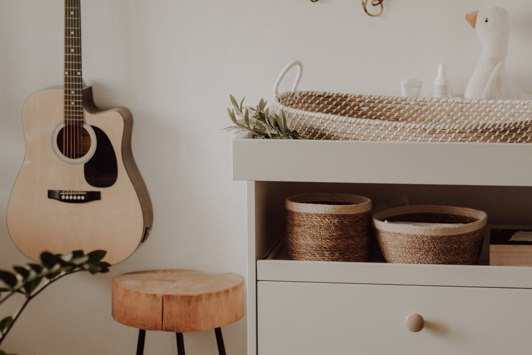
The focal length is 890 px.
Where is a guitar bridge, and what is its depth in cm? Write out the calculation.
Position in the image: (74, 196)
Opposite edges: (48, 195), (100, 197)
Size in the image = √((100 − 48)² + (197 − 195)²) = 52 px
Real size ≈ 15.8 cm
Distance = focal length × real size / size in the image = 890 × 15.8 / 52 = 270.4 cm
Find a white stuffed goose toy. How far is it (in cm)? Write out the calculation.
Position in the image: (491, 57)
Opposite edges: (490, 7), (493, 98)
Size in the image = √((493 − 490)² + (98 − 7)²) = 91 px
Real size ≈ 24.9 cm
Distance = focal length × real size / size in the image = 890 × 24.9 / 91 = 243.5 cm
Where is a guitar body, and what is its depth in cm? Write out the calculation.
Position in the image: (77, 183)
Opposite edges: (58, 89), (107, 261)
Size in the image = √((107 − 58)² + (261 − 89)²) = 179 px
Real size ≈ 54.3 cm
Distance = focal length × real size / size in the image = 890 × 54.3 / 179 = 270.0 cm
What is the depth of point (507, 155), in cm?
197.5
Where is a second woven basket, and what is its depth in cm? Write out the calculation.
Position in the image: (430, 236)
Opposite edges: (376, 232), (483, 236)
Size in the image = √((483 − 376)² + (236 − 232)²) = 107 px
Real size ≈ 25.1 cm
Distance = focal length × real size / size in the image = 890 × 25.1 / 107 = 208.8 cm
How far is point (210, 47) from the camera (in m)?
2.660
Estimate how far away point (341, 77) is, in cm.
261.3
